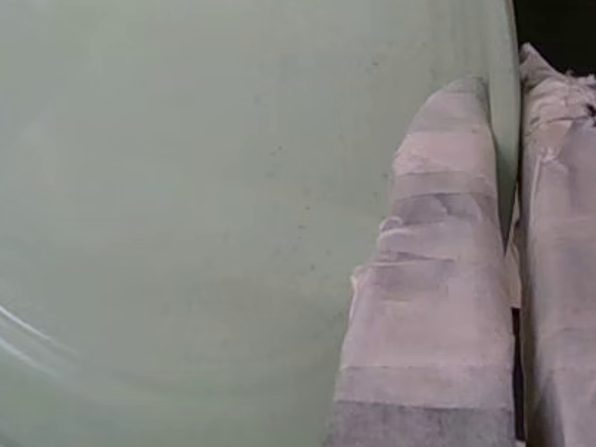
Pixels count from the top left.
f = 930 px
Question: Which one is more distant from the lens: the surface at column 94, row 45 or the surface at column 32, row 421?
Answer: the surface at column 32, row 421

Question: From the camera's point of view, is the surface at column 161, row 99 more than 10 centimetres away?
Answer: yep

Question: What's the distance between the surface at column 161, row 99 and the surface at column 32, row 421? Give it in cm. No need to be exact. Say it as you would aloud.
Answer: eight centimetres

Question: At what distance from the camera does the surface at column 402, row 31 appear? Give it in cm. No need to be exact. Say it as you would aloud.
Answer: fourteen centimetres

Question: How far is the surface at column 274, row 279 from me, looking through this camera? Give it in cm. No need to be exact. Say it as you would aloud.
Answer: nineteen centimetres

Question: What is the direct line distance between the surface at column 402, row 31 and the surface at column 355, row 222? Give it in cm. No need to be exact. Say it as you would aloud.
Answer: four centimetres

